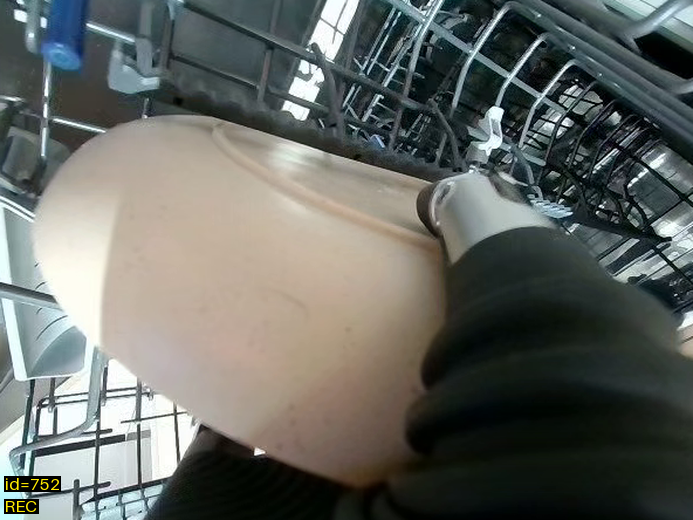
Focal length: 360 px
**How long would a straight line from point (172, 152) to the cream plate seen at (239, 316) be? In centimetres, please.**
4.9 cm.

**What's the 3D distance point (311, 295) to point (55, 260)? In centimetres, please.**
6.4 cm.

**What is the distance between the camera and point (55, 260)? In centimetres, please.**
8.5 cm.

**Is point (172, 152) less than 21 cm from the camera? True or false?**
True.

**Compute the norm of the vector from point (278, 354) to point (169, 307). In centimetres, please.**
2.7 cm.

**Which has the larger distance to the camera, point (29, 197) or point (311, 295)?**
Point (29, 197).

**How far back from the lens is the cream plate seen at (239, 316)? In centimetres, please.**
8.0 cm.

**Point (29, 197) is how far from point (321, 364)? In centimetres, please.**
15.1 cm.

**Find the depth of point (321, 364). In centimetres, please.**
7.7 cm.

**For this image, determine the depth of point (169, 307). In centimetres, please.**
8.0 cm.

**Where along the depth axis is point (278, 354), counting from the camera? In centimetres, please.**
7.8 cm.

